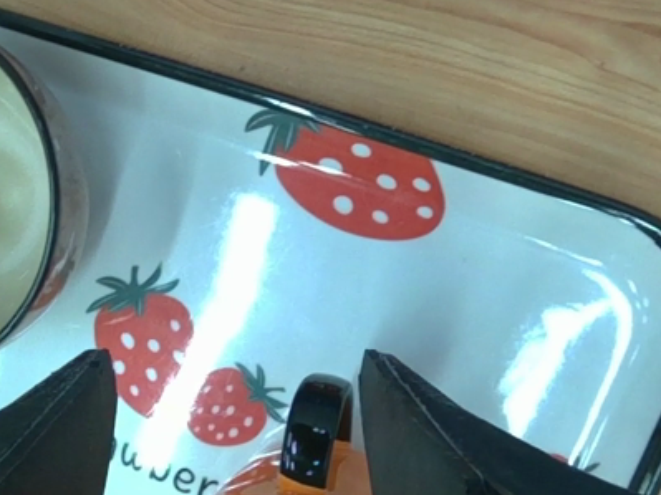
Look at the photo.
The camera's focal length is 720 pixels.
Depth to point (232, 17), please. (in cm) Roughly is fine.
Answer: 29 centimetres
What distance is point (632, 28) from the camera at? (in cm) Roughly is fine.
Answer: 26 centimetres
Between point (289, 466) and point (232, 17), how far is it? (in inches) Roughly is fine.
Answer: 7 inches
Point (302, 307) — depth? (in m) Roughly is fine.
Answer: 0.28 metres
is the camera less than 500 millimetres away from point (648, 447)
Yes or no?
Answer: Yes
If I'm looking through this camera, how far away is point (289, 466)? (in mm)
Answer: 208 millimetres
